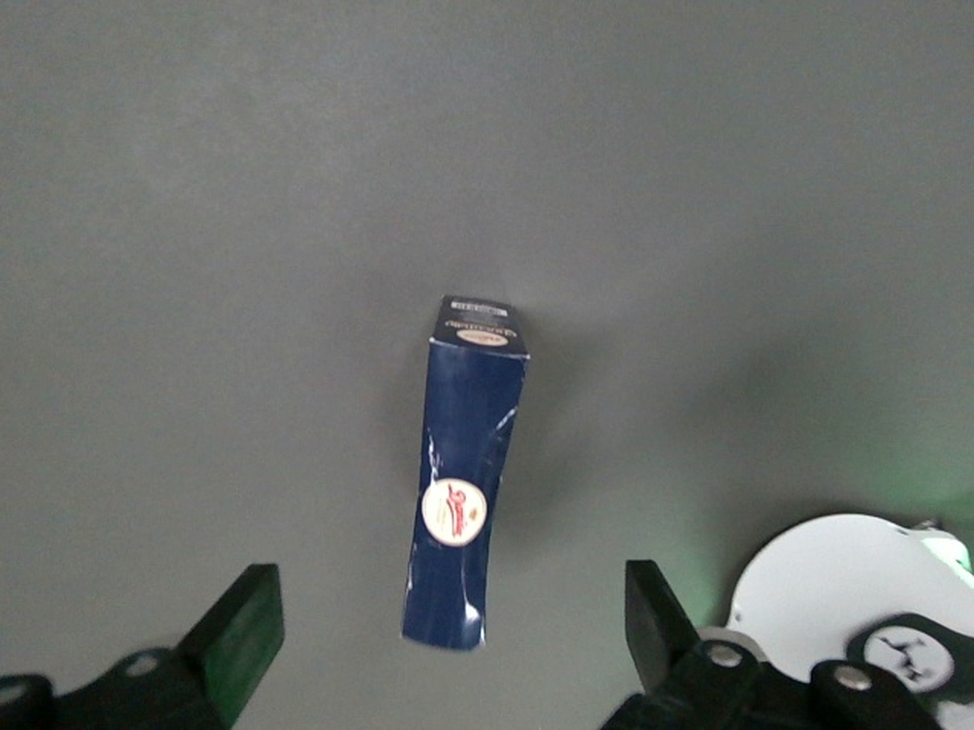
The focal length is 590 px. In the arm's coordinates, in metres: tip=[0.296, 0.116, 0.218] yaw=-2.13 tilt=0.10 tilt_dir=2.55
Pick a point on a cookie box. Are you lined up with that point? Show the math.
Cookie box: at (463, 513)
Spot straight below the gripper: (461, 444)
Offset right in the picture ≈ 0.000 m
Offset up in the picture ≈ -0.032 m
Picture right, in the arm's axes = (cos(yaw), sin(yaw)) = (cos(-2.13), sin(-2.13)) = (-0.531, -0.848)
Picture up, in the arm's axes = (-sin(yaw), cos(yaw)) = (0.848, -0.531)
Move = offset right × picture right + offset up × picture up = 0.000 × (-0.531, -0.848) + (-0.032) × (0.848, -0.531) = (-0.027, 0.017) m
Target = tip + move = (0.296, 0.116) + (-0.027, 0.017) = (0.269, 0.133) m
Distance to move = √((-0.027)² + 0.017²) = 0.032 m
Lined up (within 0.02 m)? 0.032 ≥ 0.02, so no
